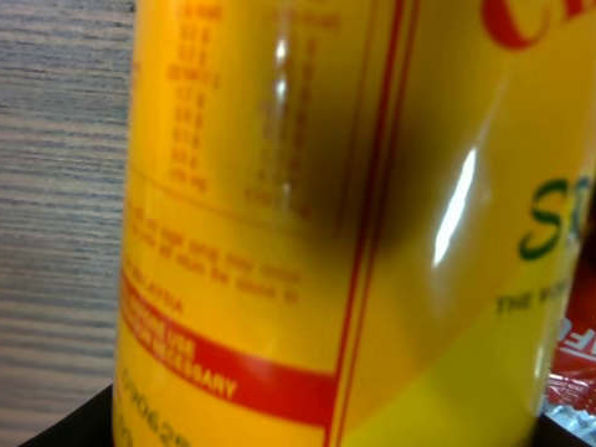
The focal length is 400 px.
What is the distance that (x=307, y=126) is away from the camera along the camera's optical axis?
41mm

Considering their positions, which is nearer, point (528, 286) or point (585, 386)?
point (528, 286)

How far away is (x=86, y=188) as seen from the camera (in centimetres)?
9.0

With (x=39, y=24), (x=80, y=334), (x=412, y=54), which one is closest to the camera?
(x=412, y=54)

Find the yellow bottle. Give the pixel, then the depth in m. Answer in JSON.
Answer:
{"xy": [286, 224], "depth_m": 0.044}

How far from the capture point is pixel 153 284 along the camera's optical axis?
0.166 ft

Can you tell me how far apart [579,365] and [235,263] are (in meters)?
0.074

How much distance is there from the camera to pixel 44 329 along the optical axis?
0.108 meters

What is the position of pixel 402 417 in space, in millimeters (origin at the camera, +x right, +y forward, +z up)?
(13, 49, -24)

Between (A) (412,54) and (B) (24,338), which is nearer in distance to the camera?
(A) (412,54)

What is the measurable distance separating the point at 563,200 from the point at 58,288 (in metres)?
0.109

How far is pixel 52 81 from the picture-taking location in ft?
0.264

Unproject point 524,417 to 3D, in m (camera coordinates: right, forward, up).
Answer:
(0.034, 0.060, -0.029)

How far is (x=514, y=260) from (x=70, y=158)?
0.087 metres

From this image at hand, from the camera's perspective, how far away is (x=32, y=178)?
9.0 cm

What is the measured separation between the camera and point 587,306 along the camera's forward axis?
7.2cm

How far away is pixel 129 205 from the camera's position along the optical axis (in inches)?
2.09
